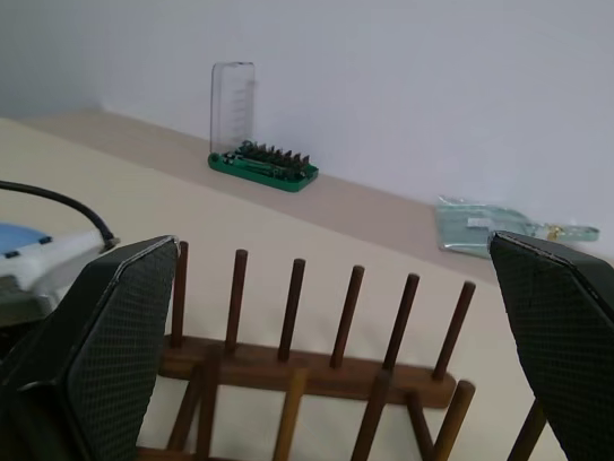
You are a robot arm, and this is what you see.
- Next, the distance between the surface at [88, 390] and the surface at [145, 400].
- 2.1 centimetres.
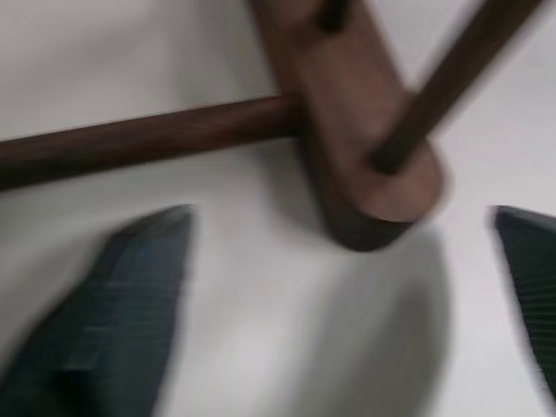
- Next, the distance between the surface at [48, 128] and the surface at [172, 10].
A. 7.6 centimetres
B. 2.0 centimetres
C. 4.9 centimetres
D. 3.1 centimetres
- C.
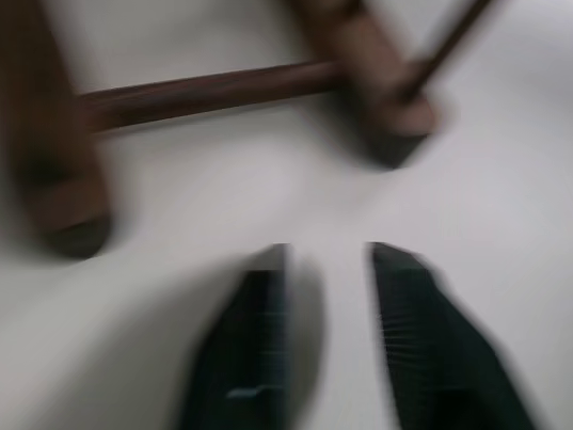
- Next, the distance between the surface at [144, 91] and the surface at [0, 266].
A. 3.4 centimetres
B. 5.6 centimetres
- B.
